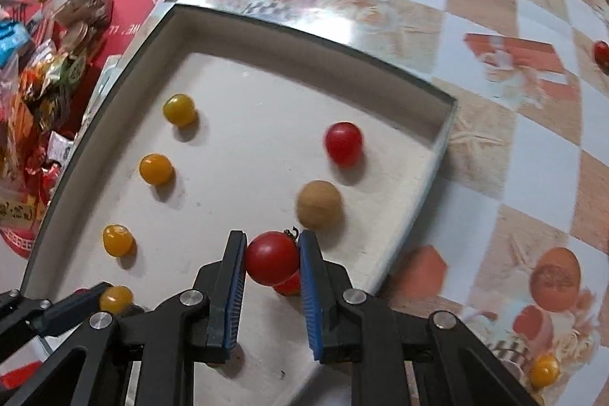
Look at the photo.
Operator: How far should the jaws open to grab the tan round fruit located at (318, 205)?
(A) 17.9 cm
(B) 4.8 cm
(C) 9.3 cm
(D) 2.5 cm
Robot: D
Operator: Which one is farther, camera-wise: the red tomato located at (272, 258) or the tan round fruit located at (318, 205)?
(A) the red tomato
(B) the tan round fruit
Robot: B
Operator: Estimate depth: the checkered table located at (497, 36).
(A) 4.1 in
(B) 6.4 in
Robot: B
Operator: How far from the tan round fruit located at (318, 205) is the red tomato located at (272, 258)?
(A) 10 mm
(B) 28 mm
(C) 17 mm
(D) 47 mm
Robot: D
